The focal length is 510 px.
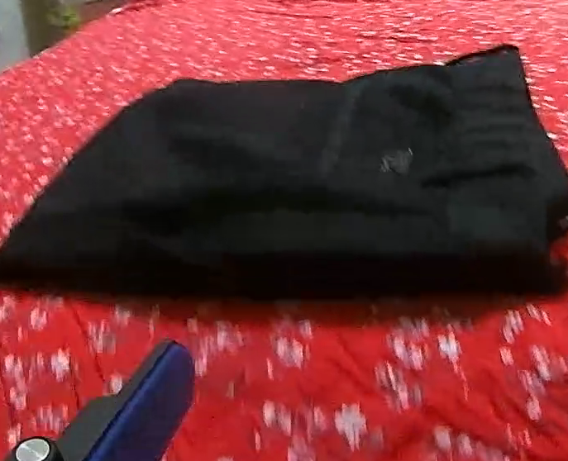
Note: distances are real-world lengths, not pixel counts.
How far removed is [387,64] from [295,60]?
0.390 feet

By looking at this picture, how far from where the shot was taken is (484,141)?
23.4 cm

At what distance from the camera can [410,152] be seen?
252 millimetres

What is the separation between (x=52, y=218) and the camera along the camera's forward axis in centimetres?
26.5

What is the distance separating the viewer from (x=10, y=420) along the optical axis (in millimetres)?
180

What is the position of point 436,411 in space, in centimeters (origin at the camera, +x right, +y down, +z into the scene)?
(5.0, 6.4, 16.3)

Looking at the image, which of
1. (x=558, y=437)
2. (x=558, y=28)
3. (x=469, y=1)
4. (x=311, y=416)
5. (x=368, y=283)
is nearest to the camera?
(x=558, y=437)

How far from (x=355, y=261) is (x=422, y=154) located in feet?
0.25

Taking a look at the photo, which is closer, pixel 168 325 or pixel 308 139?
pixel 168 325

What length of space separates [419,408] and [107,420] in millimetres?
115

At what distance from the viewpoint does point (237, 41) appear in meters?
0.74

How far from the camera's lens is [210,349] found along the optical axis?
0.665 feet

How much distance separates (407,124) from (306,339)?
0.452 ft

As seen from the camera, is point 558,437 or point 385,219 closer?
point 558,437

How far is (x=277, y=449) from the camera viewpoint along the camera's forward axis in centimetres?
16.3

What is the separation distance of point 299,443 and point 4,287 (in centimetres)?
18.9

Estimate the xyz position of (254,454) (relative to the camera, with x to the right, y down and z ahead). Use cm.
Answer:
(-1.3, 7.6, 16.2)

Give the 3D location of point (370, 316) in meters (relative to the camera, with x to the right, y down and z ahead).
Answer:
(0.035, 0.036, 0.204)

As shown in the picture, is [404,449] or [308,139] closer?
[404,449]

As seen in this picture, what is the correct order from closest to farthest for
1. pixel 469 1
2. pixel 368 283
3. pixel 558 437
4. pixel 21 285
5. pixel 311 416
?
pixel 558 437 < pixel 311 416 < pixel 368 283 < pixel 21 285 < pixel 469 1

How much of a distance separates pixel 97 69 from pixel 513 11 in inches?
27.03

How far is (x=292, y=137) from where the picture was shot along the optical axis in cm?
29.4

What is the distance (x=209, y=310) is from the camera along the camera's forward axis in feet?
0.73
